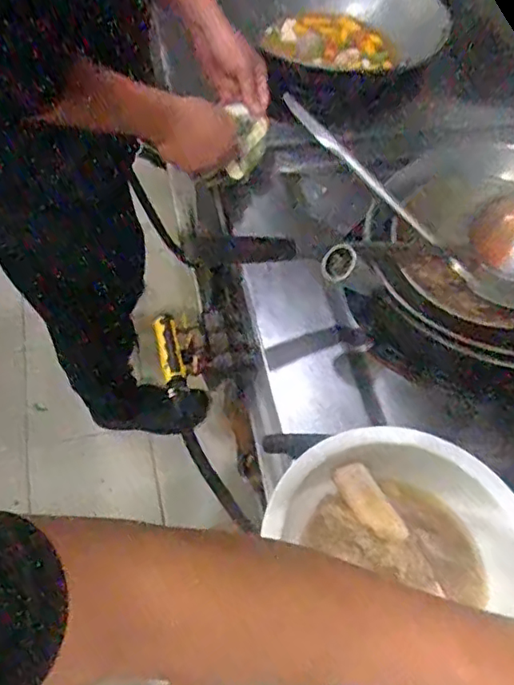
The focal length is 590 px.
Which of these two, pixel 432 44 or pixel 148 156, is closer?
pixel 148 156

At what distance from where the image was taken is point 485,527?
0.535 meters

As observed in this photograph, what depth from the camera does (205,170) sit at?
785mm

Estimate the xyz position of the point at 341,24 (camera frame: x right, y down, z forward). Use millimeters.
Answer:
(144, -541, 1056)

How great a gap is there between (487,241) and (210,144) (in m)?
0.383

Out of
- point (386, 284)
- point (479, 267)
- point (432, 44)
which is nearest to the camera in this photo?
point (386, 284)

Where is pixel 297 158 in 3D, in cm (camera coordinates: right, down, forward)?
(5.7, -25.6, 85.4)

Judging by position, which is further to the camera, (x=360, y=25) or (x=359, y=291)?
(x=360, y=25)

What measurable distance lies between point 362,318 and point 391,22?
0.623 metres

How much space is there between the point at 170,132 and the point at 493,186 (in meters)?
0.413

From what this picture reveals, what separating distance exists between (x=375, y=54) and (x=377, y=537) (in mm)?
847

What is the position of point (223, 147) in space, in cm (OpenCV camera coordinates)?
(-4.4, -25.2, 79.0)

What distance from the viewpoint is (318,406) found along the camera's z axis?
2.300ft

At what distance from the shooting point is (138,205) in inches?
27.37

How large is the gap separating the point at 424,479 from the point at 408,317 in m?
0.211

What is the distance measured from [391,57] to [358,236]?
0.473 metres

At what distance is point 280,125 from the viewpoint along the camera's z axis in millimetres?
836

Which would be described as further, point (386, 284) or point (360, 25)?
point (360, 25)

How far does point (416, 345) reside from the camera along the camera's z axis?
0.692m

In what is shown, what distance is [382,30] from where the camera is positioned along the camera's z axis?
1.050 metres

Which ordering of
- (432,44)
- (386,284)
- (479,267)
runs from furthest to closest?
(432,44) > (479,267) > (386,284)

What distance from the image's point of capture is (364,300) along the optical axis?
69.7 centimetres

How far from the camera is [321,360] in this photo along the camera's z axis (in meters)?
0.703
